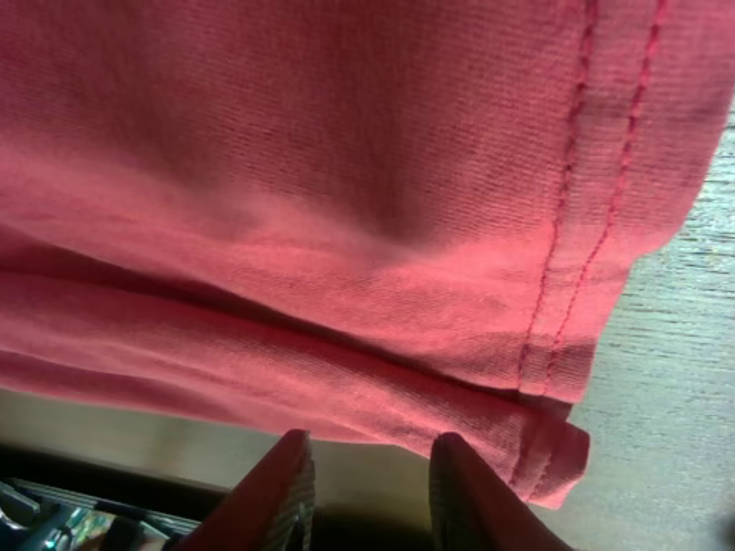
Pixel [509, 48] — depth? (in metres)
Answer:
Somewhere near 0.068 m.
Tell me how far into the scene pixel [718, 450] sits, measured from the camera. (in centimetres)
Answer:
15.2 cm, roughly.
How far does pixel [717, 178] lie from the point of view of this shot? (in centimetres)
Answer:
Its depth is about 8.6 cm.
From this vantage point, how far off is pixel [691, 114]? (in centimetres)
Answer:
Somewhere near 7.0 cm.
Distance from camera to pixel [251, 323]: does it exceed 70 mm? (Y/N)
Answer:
Y
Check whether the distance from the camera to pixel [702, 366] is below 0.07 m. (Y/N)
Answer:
N
